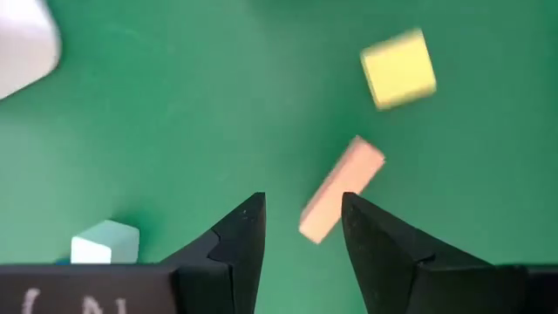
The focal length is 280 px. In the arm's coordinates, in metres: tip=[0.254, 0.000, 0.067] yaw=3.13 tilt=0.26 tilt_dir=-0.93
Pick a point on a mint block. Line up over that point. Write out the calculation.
Mint block: pixel (105, 242)
Going straight down, the gripper lands at: (315, 173)
Gap right in the picture ≈ -0.138 m
Gap up in the picture ≈ -0.048 m
Picture right, in the arm's axes = (cos(yaw), sin(yaw)) = (cos(3.13), sin(3.13)) = (-1.000, 0.012)
Picture up, in the arm's axes = (-sin(yaw), cos(yaw)) = (-0.012, -1.000)
Move = gap right × picture right + gap up × picture up = -0.138 × (-1.000, 0.012) + (-0.048) × (-0.012, -1.000) = (0.139, 0.046) m
New position = tip + move = (0.254, 0.000) + (0.139, 0.046) = (0.393, 0.046) m
Distance to move = √(0.139² + 0.046²) = 0.146 m
Lined up already (within 0.02 m)? 0.146 ≥ 0.02, so no
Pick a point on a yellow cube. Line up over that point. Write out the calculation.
Yellow cube: pixel (398, 68)
Going straight down, the gripper lands at: (315, 173)
Gap right in the picture ≈ 0.043 m
Gap up in the picture ≈ 0.061 m
Picture right, in the arm's axes = (cos(yaw), sin(yaw)) = (cos(3.13), sin(3.13)) = (-1.000, 0.012)
Picture up, in the arm's axes = (-sin(yaw), cos(yaw)) = (-0.012, -1.000)
Move = gap right × picture right + gap up × picture up = 0.043 × (-1.000, 0.012) + 0.061 × (-0.012, -1.000) = (-0.044, -0.060) m
New position = tip + move = (0.254, 0.000) + (-0.044, -0.060) = (0.210, -0.060) m
Distance to move = √((-0.044)² + (-0.060)²) = 0.074 m
Lined up already (within 0.02 m)? 0.074 ≥ 0.02, so no
